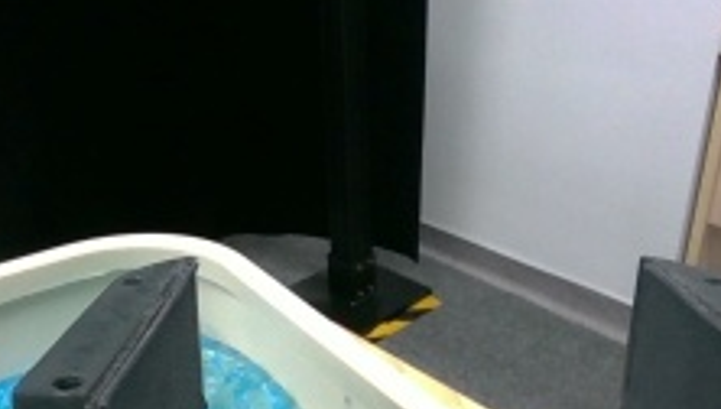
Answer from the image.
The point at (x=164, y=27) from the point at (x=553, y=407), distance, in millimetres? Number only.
1107

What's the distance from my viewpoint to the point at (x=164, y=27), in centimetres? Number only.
143.5

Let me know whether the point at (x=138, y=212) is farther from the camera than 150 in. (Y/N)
N.

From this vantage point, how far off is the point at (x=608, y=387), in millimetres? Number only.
1478

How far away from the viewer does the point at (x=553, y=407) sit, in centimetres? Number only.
143.2

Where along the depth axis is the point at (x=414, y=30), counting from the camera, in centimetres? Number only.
151.2

